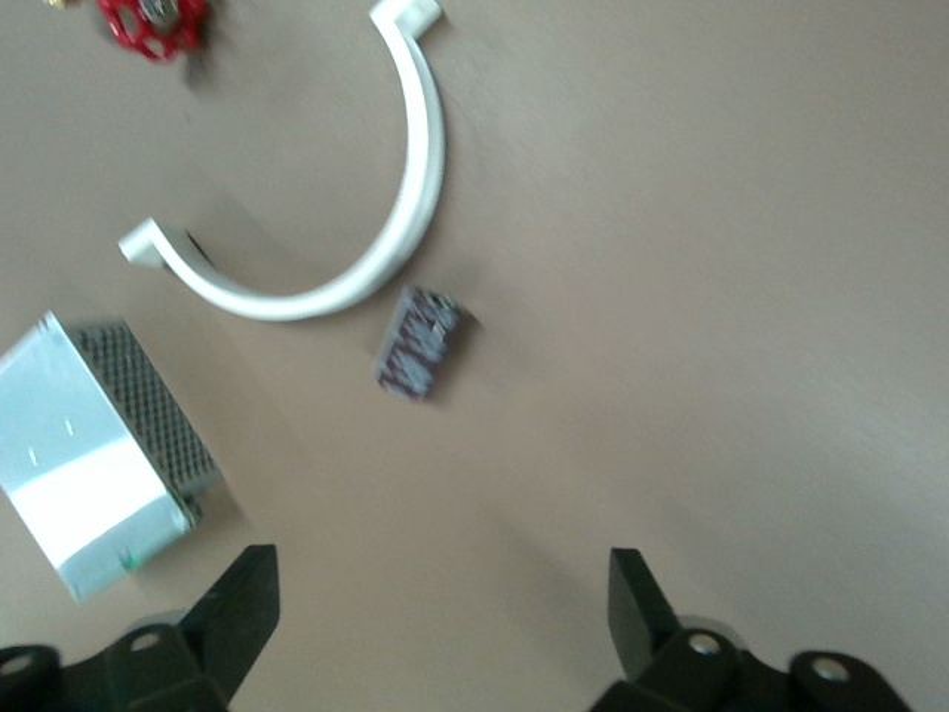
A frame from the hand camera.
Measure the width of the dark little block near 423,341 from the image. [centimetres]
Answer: Around 2.9 cm, I'd say.
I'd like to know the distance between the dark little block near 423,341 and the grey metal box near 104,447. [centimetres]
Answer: 18.2 cm
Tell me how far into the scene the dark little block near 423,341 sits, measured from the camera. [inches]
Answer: It's 10.3 in away.
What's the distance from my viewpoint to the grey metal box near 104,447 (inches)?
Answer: That's 11.7 in.
